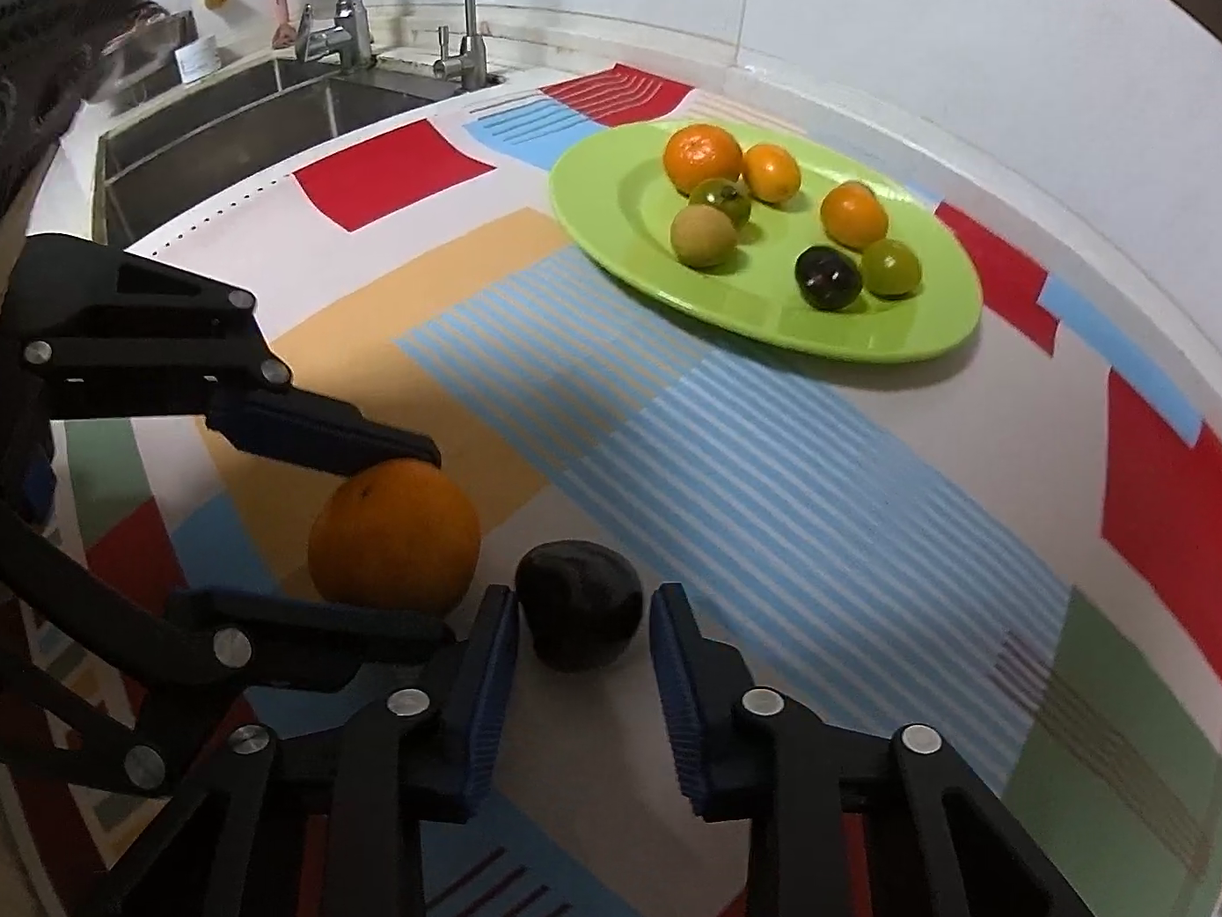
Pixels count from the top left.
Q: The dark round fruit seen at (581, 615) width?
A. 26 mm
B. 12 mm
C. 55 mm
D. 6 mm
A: A.
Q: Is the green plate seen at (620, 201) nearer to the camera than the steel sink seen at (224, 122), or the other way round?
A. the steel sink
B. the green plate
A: B.
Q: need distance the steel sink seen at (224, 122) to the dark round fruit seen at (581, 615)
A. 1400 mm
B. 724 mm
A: B.
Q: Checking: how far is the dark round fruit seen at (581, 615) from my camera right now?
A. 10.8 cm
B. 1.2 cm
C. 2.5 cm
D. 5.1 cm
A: A.
